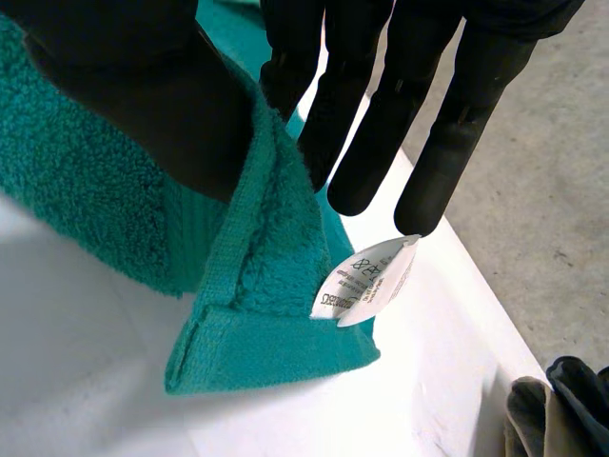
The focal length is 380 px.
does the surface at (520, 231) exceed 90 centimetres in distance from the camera No.
